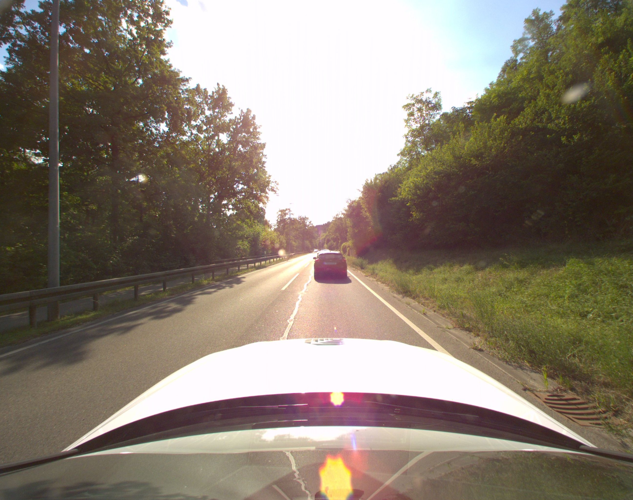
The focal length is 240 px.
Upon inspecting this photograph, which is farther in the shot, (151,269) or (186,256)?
(186,256)

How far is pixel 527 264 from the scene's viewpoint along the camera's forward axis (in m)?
6.78

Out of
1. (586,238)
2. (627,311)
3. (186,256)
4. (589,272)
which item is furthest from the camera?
(186,256)

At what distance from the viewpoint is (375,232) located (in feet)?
88.0

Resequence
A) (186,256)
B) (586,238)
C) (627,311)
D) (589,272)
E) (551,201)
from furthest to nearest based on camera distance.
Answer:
(186,256) → (551,201) → (586,238) → (589,272) → (627,311)

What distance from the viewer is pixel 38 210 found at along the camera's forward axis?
9.51 metres

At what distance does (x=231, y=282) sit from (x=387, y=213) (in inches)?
519

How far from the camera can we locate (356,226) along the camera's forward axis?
1162 inches

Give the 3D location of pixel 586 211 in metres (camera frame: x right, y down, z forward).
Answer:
(8.93, -1.25, 7.97)

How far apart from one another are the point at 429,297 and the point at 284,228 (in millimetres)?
68153

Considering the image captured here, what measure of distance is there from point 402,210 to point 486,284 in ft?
31.6

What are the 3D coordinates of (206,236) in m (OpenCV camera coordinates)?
(-8.78, -0.95, 18.19)

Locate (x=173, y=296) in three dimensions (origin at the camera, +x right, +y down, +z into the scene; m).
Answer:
(-5.16, 1.63, 8.25)

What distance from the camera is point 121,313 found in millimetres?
5991

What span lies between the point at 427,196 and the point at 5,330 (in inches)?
574

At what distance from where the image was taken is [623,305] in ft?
12.5

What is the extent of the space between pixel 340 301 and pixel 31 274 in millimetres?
9841

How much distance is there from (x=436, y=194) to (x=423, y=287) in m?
6.10

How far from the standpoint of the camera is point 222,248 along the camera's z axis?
2242 centimetres

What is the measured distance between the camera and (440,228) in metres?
13.0

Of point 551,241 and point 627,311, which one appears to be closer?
point 627,311

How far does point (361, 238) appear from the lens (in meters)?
29.3

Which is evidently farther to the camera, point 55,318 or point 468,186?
point 468,186
